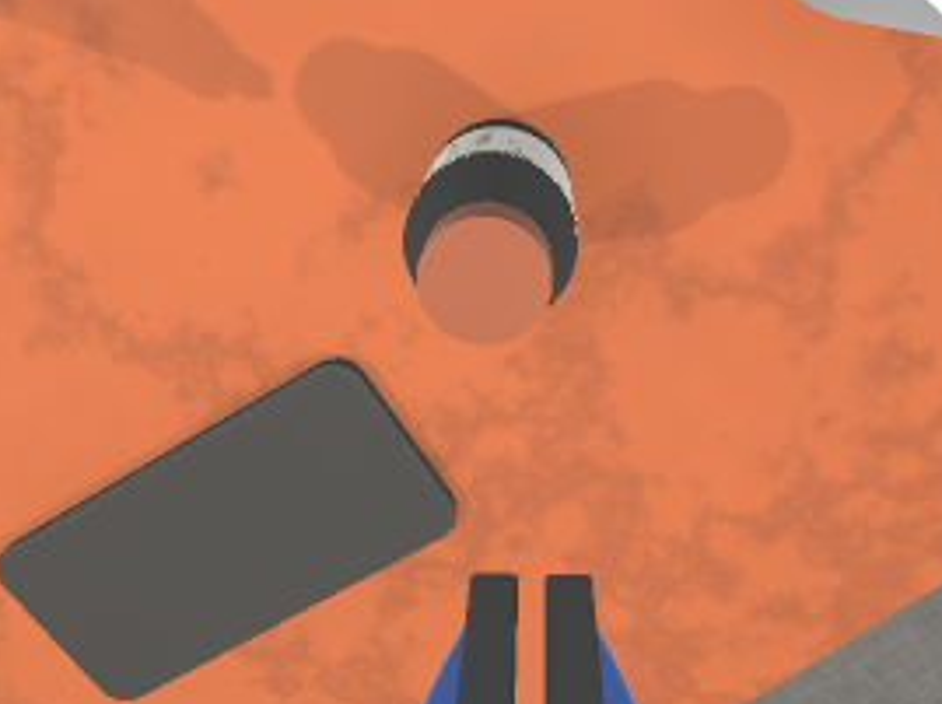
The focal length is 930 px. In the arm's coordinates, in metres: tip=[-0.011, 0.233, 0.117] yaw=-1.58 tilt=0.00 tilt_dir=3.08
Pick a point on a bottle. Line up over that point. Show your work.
Bottle: pixel (492, 232)
Going straight down, the gripper lands at: (534, 258)
Gap right in the picture ~ -0.009 m
Gap up in the picture ~ 0.034 m
Picture right, in the arm's axes = (cos(yaw), sin(yaw)) = (cos(-1.58), sin(-1.58)) = (-0.009, -1.000)
Picture up, in the arm's axes = (-sin(yaw), cos(yaw)) = (1.000, -0.009)
Move = gap right * picture right + gap up * picture up = -0.009 * (-0.009, -1.000) + 0.034 * (1.000, -0.009) = (0.034, 0.009) m
Goal = tip + move = (-0.011, 0.233) + (0.034, 0.009) = (0.023, 0.242) m
Distance to move = sqrt(0.034**2 + 0.009**2) = 0.035 m
Already lined up (within 0.02 m)? 0.035 >= 0.02, so no
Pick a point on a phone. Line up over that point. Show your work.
Phone: pixel (229, 534)
Going straight down, the gripper lands at: (534, 258)
Gap right in the picture ~ -0.104 m
Gap up in the picture ~ -0.098 m
Picture right, in the arm's axes = (cos(yaw), sin(yaw)) = (cos(-1.58), sin(-1.58)) = (-0.009, -1.000)
Picture up, in the arm's axes = (-sin(yaw), cos(yaw)) = (1.000, -0.009)
Move = gap right * picture right + gap up * picture up = -0.104 * (-0.009, -1.000) + (-0.098) * (1.000, -0.009) = (-0.097, 0.105) m
Goal = tip + move = (-0.011, 0.233) + (-0.097, 0.105) = (-0.108, 0.338) m
Distance to move = sqrt((-0.097)**2 + 0.105**2) = 0.143 m
Already lined up (within 0.02 m)? 0.143 >= 0.02, so no
